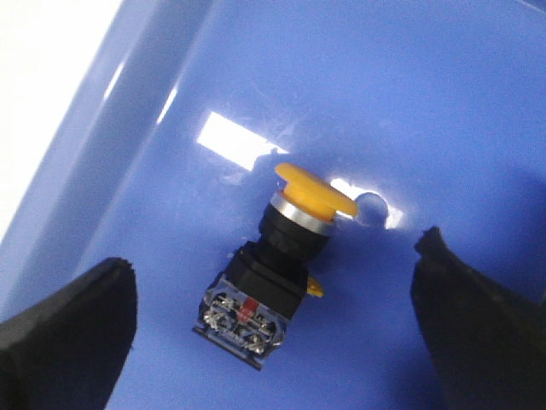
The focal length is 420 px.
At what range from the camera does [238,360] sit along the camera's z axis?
20.0 cm

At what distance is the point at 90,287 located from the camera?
90 millimetres

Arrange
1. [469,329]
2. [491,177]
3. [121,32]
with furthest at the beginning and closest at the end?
[491,177] > [121,32] > [469,329]

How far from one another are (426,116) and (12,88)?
19.0 centimetres

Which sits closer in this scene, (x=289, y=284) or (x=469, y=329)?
(x=469, y=329)

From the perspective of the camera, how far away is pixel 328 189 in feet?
0.533

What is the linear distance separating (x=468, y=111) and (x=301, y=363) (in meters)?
0.138

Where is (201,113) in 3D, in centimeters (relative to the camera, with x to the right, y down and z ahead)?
(-3.3, -3.4, 19.4)

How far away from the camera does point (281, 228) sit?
16.4 centimetres

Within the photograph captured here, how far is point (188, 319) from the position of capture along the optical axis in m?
0.200

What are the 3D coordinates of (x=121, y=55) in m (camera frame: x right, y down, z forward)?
(-0.060, -0.051, 0.166)

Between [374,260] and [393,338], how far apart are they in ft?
0.121

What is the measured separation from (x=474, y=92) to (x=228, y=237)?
12.9 cm

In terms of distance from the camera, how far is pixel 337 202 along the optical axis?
0.160m

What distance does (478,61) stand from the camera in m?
0.186

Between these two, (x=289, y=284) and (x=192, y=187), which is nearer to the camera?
(x=289, y=284)

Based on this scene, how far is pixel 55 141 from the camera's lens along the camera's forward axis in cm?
16.6

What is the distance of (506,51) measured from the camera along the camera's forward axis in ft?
0.609

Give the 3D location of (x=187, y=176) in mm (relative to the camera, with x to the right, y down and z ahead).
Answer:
(-41, -5, 196)

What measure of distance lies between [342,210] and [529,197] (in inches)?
3.52

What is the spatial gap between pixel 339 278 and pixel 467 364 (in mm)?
105

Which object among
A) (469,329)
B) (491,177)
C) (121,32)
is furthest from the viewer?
(491,177)
